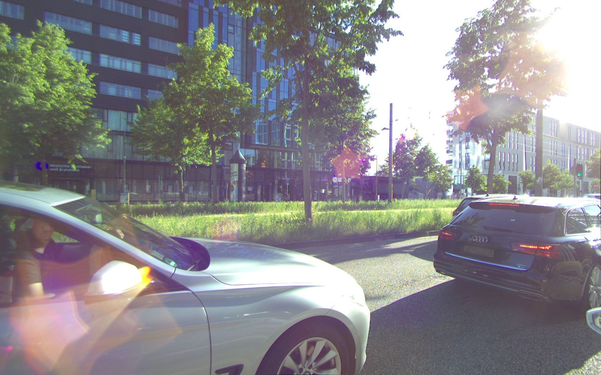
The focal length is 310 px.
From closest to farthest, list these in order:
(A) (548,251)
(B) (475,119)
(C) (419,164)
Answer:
(A) (548,251), (B) (475,119), (C) (419,164)

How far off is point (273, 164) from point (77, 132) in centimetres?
2853

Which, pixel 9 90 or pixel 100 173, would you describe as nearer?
pixel 9 90

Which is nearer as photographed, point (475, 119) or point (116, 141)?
point (475, 119)

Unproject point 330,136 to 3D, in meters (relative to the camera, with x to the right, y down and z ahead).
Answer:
(1.92, -3.59, 21.54)

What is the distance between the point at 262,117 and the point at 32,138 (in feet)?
90.8

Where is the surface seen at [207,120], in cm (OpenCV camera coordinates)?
(-553, -386, 1782)

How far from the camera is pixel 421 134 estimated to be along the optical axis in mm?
43506

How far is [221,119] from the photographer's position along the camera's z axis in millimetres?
20086

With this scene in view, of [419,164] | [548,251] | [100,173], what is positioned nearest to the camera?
[548,251]

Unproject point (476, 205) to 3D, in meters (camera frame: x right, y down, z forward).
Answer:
(2.66, 0.24, 4.72)

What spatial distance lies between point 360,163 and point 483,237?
3316 centimetres

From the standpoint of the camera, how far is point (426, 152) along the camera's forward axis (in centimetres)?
2847

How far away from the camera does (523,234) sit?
383cm

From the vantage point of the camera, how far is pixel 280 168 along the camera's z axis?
4899cm

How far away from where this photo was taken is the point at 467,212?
465cm

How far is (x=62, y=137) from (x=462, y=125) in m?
27.2

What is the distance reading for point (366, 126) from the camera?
23.2 m

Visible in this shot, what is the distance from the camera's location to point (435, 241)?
4.77 metres

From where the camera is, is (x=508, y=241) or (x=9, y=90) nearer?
(x=508, y=241)

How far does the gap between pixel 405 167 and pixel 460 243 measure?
39.7 m

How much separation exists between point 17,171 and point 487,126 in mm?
43634

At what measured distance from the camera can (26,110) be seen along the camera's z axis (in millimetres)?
15045
